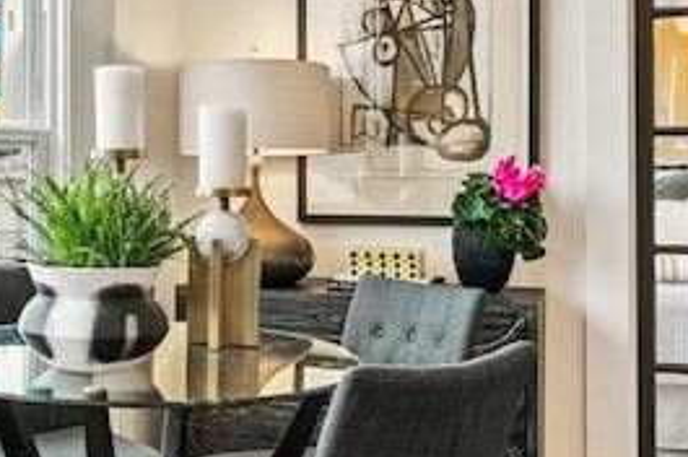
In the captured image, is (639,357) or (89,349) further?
(639,357)

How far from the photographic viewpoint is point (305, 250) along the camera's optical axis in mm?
3269

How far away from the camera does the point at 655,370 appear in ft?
11.2

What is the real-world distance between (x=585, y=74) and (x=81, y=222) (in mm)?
1887

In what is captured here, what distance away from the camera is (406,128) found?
349 centimetres

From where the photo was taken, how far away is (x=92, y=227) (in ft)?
6.39

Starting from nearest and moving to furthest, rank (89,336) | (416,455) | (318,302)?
(416,455)
(89,336)
(318,302)

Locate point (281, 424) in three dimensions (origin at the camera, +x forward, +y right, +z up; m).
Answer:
(3.13, -0.19, -0.58)

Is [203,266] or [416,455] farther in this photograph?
[203,266]

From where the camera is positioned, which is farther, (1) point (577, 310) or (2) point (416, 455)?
(1) point (577, 310)

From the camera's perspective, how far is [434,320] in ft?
7.93

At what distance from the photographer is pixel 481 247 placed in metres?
3.12

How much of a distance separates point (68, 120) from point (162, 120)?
1.78ft

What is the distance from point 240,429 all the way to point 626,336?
46.7 inches

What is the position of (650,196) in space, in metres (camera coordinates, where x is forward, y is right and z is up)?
(3.41, 0.92, 0.11)

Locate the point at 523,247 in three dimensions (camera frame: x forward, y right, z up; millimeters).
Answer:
(3102, 496, -51)

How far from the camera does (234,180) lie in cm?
219

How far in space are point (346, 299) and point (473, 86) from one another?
2.74 feet

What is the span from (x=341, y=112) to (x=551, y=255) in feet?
2.66

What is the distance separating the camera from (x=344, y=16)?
11.6 ft

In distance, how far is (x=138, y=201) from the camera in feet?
6.59

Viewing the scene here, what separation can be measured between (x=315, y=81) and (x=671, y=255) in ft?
3.98

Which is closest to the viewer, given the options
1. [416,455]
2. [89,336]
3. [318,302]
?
[416,455]
